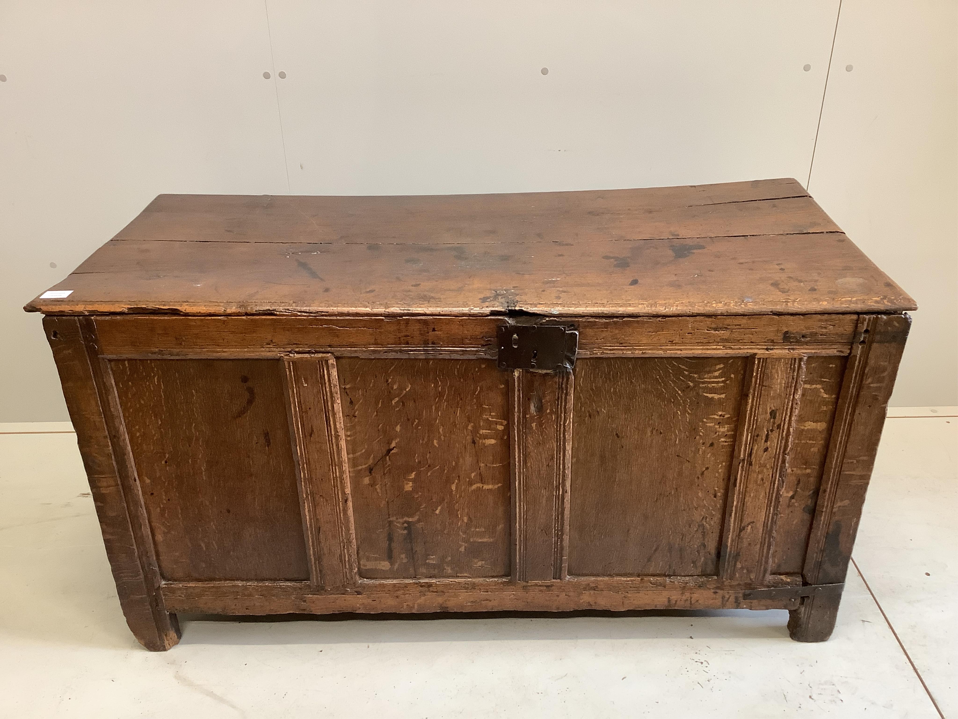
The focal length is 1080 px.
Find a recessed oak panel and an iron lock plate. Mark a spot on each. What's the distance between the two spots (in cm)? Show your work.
Recessed oak panel: at (214, 467), depth: about 170.7 cm
Iron lock plate: at (537, 347), depth: about 158.5 cm
Gap in the image plane: about 54.0 cm
Depth gap = 170.7 - 158.5 = 12.2 cm
Distance = sqrt(gap in the image plane^2 + depth gap^2) = sqrt(54.0^2 + 12.2^2) = 55.4 cm
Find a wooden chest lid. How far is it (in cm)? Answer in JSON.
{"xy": [481, 260], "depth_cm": 171.0}
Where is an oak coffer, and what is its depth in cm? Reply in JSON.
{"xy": [482, 401], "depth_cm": 165.3}
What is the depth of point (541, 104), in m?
2.10
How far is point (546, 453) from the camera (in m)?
1.68
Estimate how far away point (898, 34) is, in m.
2.05
